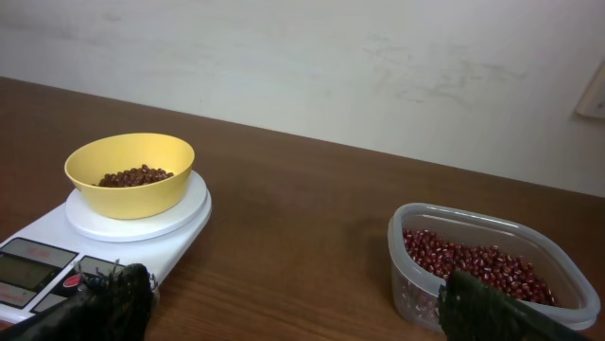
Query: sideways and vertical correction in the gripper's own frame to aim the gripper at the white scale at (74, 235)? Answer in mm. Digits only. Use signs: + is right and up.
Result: [-220, -109]
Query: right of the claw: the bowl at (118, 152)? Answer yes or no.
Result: no
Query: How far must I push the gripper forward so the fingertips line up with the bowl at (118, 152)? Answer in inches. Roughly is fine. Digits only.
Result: 10
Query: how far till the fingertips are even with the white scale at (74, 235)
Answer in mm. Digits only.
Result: 169
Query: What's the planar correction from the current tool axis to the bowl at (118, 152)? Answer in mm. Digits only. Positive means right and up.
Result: [-214, -59]
